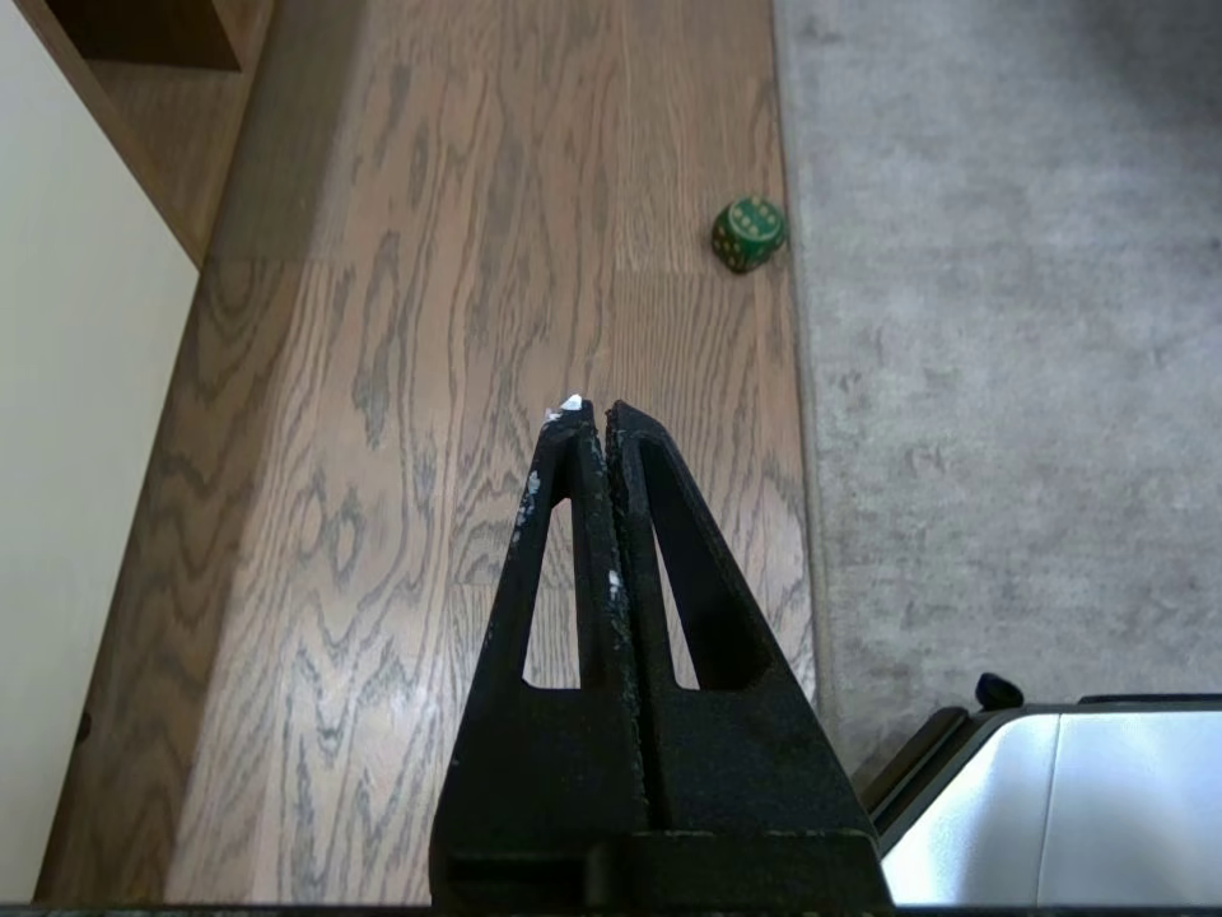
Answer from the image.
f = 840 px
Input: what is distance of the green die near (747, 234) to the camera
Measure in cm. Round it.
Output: 73 cm
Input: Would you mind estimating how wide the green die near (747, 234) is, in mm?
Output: 65 mm
